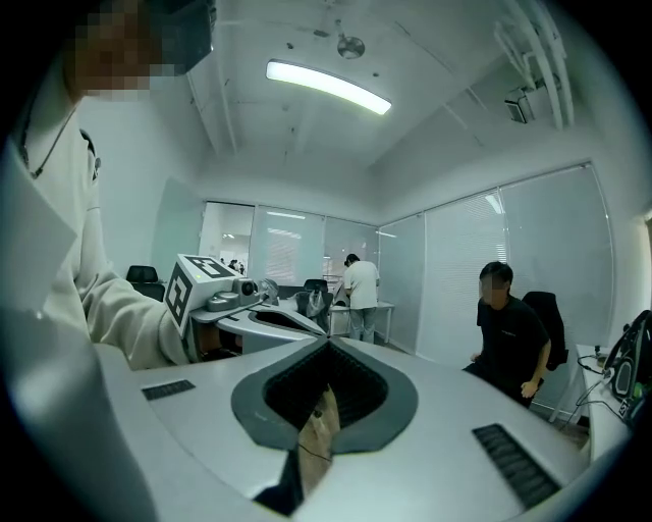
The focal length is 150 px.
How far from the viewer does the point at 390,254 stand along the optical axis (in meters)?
2.795

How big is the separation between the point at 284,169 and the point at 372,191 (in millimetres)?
1854

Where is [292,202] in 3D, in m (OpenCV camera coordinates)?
(-0.688, -1.125, 2.624)

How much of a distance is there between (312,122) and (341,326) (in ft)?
11.551

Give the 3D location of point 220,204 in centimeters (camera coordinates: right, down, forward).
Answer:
(-198.6, -108.3, 231.7)

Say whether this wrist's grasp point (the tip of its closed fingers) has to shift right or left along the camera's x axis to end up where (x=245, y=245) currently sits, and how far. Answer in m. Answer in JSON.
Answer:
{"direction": "left", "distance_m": 1.505}

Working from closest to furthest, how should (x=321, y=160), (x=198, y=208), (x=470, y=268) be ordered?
(x=470, y=268) → (x=198, y=208) → (x=321, y=160)

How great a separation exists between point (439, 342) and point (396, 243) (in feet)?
5.727

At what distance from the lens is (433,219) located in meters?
1.932

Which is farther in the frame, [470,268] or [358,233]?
[358,233]

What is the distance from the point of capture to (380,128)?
193.6 cm

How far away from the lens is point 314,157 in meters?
2.727

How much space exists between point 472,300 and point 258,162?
3.936 meters

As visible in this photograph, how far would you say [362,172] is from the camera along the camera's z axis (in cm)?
301.7

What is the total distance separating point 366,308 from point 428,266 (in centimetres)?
109.4

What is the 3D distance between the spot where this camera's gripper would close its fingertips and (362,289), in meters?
1.910

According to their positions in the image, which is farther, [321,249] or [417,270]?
[321,249]

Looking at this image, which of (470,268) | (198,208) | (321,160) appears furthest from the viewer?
(321,160)

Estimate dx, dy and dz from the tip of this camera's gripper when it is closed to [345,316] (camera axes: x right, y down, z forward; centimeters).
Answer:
(28.4, 91.5, 266.4)

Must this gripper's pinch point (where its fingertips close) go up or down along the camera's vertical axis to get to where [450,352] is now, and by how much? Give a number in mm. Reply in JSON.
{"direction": "down", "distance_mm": 1070}

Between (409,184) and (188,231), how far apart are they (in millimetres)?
3797

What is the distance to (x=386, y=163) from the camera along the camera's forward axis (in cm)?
279.0

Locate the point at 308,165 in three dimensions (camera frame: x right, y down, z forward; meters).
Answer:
(-0.446, -1.938, 2.691)

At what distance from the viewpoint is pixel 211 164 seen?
215.3cm

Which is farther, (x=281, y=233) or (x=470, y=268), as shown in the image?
(x=281, y=233)

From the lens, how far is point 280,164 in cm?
254.3

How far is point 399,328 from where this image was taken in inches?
94.72
